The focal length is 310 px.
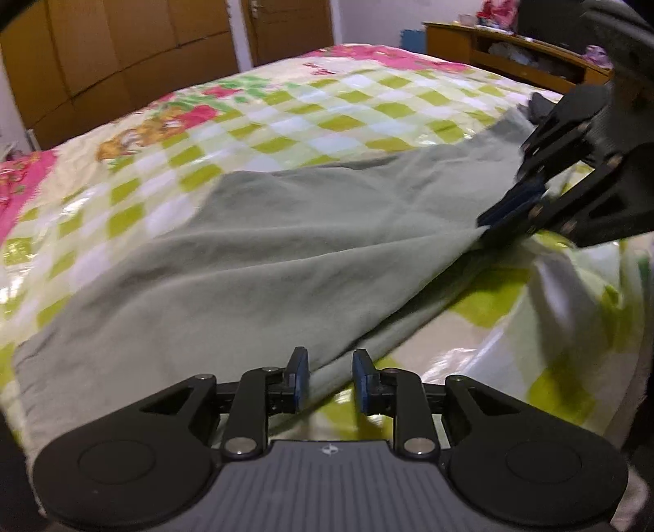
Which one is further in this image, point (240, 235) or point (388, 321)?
point (240, 235)

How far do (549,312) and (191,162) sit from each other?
466 mm

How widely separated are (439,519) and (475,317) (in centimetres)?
17.1

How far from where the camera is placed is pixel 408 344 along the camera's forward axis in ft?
0.60

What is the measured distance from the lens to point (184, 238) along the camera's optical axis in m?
0.23

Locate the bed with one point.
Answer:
(285,107)

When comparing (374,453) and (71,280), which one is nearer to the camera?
(374,453)

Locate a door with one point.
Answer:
(285, 29)

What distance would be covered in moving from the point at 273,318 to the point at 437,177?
216 millimetres

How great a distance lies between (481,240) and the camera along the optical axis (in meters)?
0.20

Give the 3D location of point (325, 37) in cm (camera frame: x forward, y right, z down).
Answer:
(236.9, -2.7, -250.1)

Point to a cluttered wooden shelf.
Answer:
(510, 49)

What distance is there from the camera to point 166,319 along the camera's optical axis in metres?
0.19

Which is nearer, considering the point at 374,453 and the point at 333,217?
the point at 374,453

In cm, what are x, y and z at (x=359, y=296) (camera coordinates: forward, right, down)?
(20.1, 2.1, 1.0)

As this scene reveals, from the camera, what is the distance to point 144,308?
19.9 centimetres

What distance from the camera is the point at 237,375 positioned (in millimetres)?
166

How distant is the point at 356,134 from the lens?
38.7 centimetres

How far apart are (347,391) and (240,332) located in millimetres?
76

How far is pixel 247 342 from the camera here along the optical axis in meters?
0.18
